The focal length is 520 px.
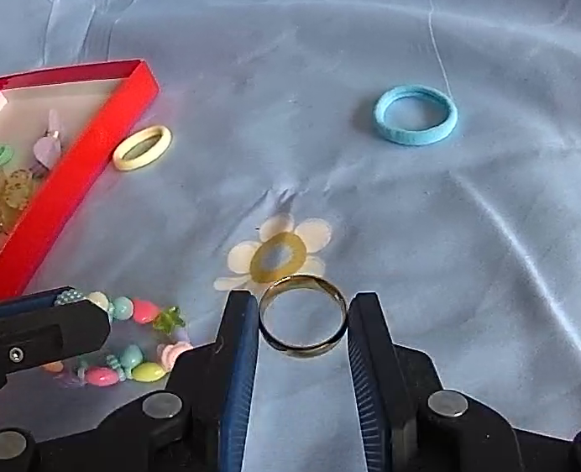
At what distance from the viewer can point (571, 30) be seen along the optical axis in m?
0.214

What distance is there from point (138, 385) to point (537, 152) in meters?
0.182

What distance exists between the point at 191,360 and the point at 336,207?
0.129 metres

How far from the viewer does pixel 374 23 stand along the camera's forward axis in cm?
27.2

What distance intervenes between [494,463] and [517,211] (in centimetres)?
12.9

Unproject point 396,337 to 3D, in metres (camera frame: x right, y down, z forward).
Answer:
(0.035, 0.034, 0.166)

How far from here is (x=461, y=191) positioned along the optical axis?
194 mm

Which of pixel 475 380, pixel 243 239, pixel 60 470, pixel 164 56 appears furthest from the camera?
pixel 164 56

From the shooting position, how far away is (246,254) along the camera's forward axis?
219 mm

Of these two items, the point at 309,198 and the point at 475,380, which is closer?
the point at 475,380

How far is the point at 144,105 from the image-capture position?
33.6 cm

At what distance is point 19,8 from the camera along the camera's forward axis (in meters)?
0.534

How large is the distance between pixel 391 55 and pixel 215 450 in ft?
0.755

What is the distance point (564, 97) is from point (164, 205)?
0.201m

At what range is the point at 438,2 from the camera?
0.269 metres

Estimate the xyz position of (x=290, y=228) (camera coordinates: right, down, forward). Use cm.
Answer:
(0.0, -0.3, 21.9)

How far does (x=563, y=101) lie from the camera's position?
0.195 metres

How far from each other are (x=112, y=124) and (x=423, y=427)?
0.287 metres

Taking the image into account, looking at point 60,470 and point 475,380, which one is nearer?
point 60,470

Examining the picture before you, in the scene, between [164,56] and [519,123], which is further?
[164,56]

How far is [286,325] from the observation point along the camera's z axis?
0.186 meters

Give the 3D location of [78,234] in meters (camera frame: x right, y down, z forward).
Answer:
(-0.119, 0.001, 0.274)

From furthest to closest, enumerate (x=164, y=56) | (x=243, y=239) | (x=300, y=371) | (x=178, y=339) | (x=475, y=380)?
(x=164, y=56), (x=243, y=239), (x=178, y=339), (x=300, y=371), (x=475, y=380)
